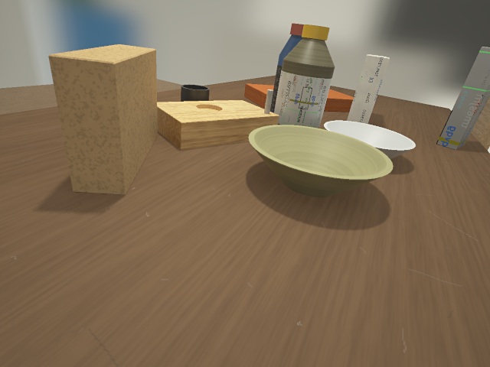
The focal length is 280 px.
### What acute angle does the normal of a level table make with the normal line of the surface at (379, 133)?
49°

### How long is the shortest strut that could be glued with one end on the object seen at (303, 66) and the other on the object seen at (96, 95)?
14.9 cm

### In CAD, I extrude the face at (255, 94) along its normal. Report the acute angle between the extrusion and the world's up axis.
89°

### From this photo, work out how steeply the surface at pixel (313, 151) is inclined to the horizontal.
45°

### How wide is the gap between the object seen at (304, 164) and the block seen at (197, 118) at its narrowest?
4.7 cm

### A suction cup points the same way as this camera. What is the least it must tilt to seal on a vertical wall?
28°

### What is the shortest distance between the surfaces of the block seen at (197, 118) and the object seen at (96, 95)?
0.6 cm

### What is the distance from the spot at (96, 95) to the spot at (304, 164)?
18.5 cm

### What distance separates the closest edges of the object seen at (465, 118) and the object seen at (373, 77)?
10.4 cm

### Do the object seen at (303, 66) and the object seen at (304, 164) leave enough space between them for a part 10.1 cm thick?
no

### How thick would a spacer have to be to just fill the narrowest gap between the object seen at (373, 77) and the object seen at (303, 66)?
7.2 cm

